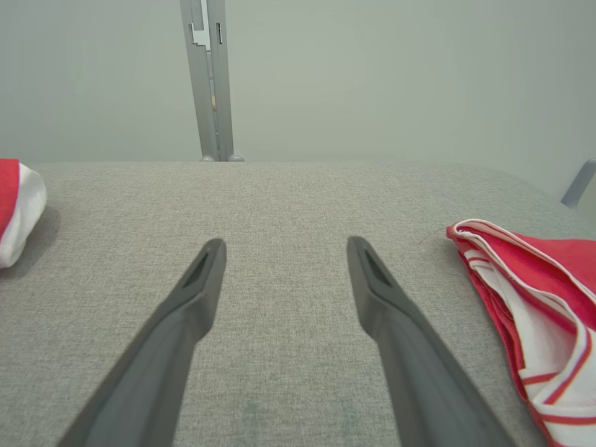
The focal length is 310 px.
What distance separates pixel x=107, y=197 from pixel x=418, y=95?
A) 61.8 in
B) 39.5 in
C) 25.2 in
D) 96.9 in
C
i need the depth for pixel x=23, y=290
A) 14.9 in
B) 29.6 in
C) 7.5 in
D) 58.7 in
C
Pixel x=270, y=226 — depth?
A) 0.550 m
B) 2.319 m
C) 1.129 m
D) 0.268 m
D
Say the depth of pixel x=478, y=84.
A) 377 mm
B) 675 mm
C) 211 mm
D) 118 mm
B
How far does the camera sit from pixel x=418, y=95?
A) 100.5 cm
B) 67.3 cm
B
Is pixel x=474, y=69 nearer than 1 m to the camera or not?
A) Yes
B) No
A
